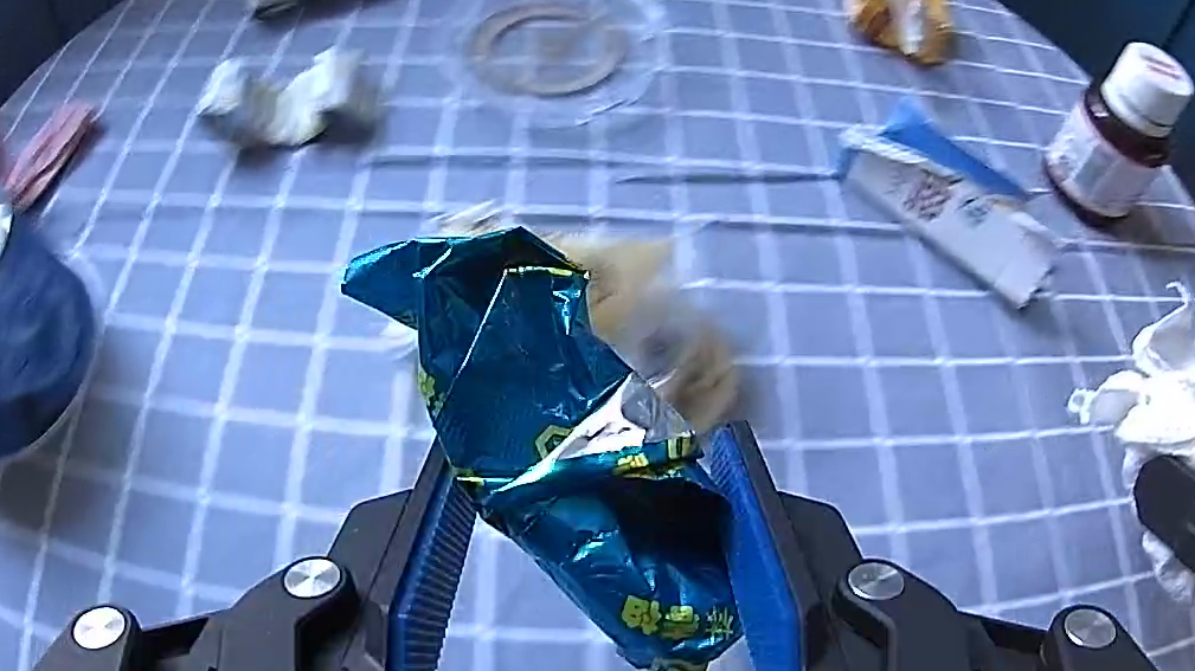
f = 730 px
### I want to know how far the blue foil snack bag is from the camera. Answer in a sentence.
Along the camera's viewing axis, the blue foil snack bag is 3.9 inches out.

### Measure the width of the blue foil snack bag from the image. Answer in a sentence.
Side to side, the width of the blue foil snack bag is about 1.2 inches.

